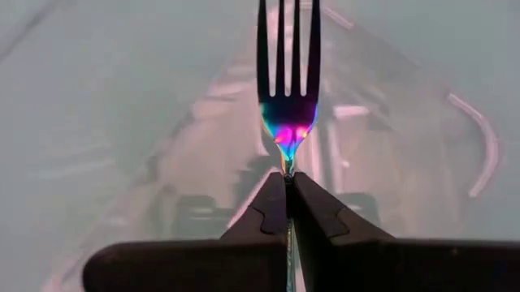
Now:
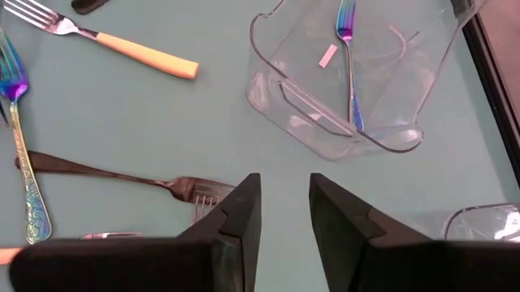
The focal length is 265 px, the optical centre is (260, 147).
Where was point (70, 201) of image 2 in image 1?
out of view
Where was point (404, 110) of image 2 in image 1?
out of view
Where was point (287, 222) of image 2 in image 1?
out of view
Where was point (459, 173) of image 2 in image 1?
out of view
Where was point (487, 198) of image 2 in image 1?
out of view
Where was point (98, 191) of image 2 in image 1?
out of view
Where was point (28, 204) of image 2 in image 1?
out of view
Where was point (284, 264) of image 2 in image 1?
out of view
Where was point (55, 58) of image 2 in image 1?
out of view
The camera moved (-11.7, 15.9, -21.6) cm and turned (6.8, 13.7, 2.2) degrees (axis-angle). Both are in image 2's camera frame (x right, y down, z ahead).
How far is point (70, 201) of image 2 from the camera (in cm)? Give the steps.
In image 1: out of view, so can't triangulate
Estimated depth ≈ 24.5 cm
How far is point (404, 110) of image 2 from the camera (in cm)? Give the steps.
In image 1: out of view, so can't triangulate
Estimated depth ≈ 34.9 cm
